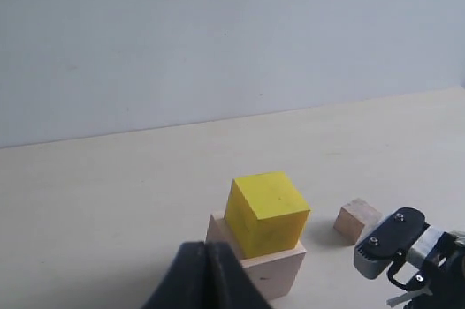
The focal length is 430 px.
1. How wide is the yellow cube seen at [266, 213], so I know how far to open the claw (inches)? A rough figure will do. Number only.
4
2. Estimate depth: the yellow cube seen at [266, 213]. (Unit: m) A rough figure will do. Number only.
0.42
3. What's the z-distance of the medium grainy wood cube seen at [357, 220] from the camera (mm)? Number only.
574
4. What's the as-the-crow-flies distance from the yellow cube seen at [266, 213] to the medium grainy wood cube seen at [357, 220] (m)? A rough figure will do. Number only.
0.21
